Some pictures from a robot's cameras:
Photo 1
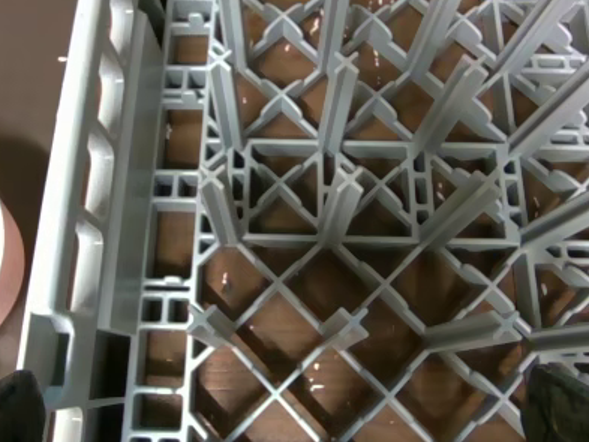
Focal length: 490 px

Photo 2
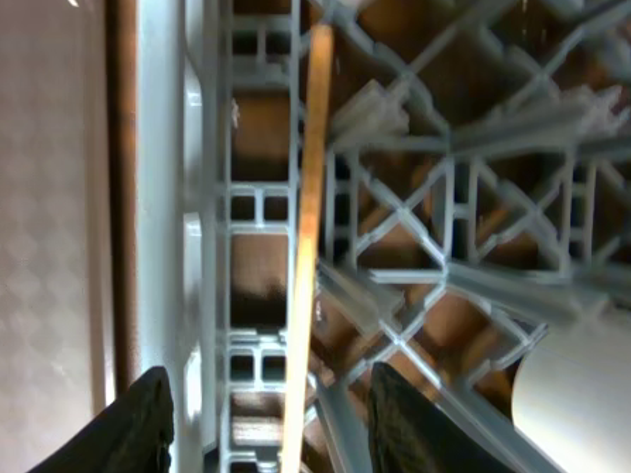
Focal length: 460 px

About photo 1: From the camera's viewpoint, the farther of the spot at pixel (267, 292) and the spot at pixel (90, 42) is the spot at pixel (267, 292).
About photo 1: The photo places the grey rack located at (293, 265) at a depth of 25 cm.
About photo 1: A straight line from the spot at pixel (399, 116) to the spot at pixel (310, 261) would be 10 cm long.
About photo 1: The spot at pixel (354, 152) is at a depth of 28 cm.
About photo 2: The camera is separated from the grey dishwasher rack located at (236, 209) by 19 cm.
